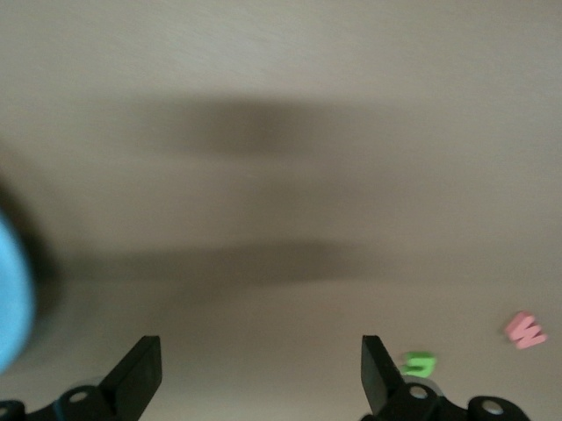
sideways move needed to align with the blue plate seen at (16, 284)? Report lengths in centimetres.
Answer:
left: 15.7 cm
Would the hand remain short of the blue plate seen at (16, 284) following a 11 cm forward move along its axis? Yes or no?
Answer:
no
